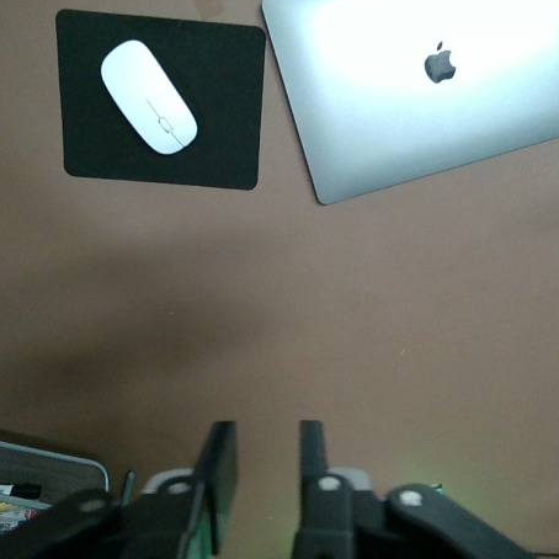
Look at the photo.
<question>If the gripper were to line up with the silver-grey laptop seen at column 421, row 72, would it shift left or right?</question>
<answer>Confirmed: right.</answer>
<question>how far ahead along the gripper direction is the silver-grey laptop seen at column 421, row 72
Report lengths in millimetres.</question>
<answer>I'd say 330 millimetres.</answer>
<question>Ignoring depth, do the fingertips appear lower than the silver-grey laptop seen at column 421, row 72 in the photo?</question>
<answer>Yes.</answer>
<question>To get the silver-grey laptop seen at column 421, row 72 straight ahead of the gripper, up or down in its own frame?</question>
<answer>It's up in the gripper's frame.</answer>
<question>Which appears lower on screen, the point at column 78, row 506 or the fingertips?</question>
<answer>The point at column 78, row 506 is lower in the camera image.</answer>
